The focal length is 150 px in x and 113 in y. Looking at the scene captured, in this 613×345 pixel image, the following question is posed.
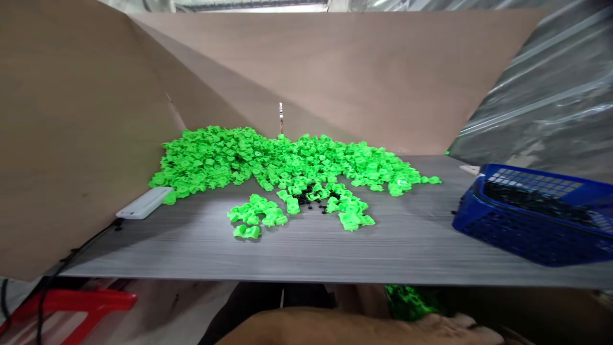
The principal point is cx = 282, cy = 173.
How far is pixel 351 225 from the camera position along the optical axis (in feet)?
1.18

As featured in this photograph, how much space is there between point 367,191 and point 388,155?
0.771 ft

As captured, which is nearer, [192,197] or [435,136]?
[192,197]

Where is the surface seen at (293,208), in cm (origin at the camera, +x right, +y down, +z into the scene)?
(2.9, 12.5, 40.9)

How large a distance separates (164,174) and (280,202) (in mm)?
406

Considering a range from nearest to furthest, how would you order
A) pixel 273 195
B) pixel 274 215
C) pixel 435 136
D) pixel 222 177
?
pixel 274 215 < pixel 273 195 < pixel 222 177 < pixel 435 136

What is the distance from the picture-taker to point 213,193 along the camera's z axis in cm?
51.6

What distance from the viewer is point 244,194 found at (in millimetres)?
506

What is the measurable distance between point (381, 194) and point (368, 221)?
0.17m

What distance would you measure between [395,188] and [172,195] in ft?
2.33

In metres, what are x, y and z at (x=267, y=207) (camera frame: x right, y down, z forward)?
(-0.041, 0.120, 0.396)

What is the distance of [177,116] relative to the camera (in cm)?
61.2

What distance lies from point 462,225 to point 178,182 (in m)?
0.80

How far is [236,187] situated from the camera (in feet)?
1.78

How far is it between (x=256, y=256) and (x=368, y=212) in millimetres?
317

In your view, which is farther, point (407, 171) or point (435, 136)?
point (435, 136)

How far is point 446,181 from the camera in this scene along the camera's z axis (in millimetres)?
555

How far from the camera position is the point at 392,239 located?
329 mm

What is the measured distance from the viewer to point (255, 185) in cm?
53.8

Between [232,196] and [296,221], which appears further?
[232,196]

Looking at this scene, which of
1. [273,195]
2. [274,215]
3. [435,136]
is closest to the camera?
[274,215]

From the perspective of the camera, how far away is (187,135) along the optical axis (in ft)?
2.06

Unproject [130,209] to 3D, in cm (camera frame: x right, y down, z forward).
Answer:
(-41.5, 13.1, 41.4)
